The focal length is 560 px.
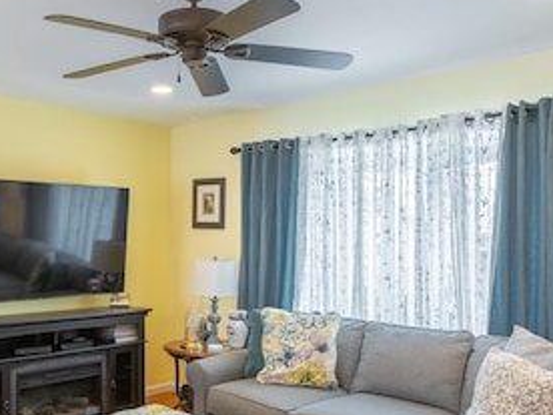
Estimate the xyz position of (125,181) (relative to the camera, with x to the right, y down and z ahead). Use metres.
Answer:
(-1.38, -0.22, 4.92)

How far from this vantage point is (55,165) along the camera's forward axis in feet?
14.3

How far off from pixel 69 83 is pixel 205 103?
1.08 m

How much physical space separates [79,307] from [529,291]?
10.6 ft

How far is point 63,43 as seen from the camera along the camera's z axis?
3.00 m

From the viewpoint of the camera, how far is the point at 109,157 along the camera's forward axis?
4791mm

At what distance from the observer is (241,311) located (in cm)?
437

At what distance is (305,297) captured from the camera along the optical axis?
168 inches

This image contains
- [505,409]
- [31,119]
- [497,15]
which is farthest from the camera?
[31,119]

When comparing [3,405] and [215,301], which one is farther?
[215,301]

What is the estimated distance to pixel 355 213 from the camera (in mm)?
4028

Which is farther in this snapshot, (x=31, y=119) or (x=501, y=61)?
(x=31, y=119)

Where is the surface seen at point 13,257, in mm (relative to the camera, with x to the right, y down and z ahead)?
(-1901, 362, 3781)

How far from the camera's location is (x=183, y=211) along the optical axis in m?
5.18

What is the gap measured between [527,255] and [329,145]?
1.54m

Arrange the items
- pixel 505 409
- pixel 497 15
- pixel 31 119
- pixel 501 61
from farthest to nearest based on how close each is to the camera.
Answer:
pixel 31 119
pixel 501 61
pixel 497 15
pixel 505 409

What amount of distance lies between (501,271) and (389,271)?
716 millimetres

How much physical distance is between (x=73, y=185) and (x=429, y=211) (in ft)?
8.46

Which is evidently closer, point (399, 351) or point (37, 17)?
point (37, 17)

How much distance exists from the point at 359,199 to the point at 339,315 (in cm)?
82

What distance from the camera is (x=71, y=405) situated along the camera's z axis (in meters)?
3.88

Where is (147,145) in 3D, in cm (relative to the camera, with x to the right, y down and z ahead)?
(-123, -56, 514)

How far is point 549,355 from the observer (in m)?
2.59
